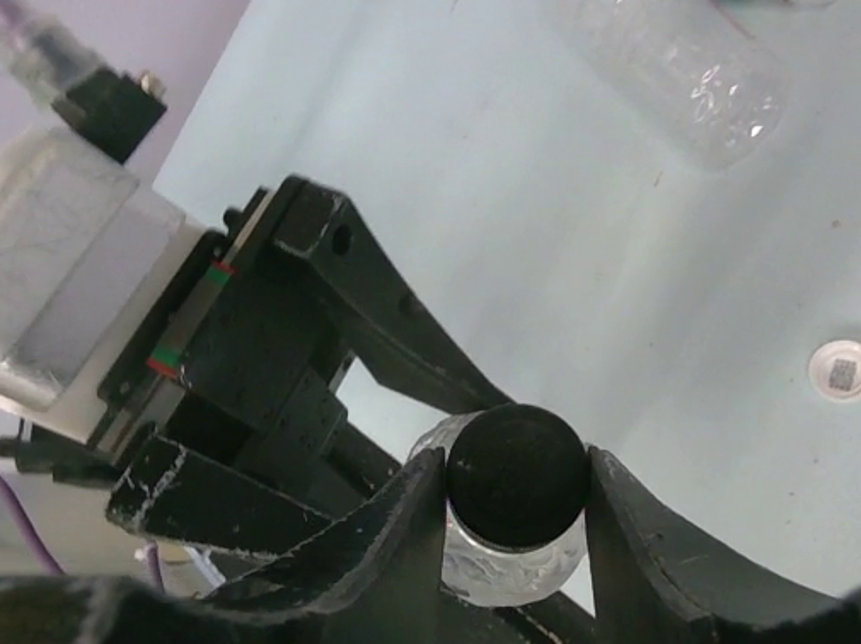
If we only count the gripper's forward direction, how far is the bottle at <653, 31> from the fingertips?
a. 7.2 inches
b. 14.0 inches
c. 1.9 inches
d. 3.7 inches
=> b
which way to nudge the arm for the bottle at <653, 31>, left or right
a. right
b. left
=> a
Is the separation between the black cap and the tool tip below 1.1 inches?
a. Yes
b. No
=> a
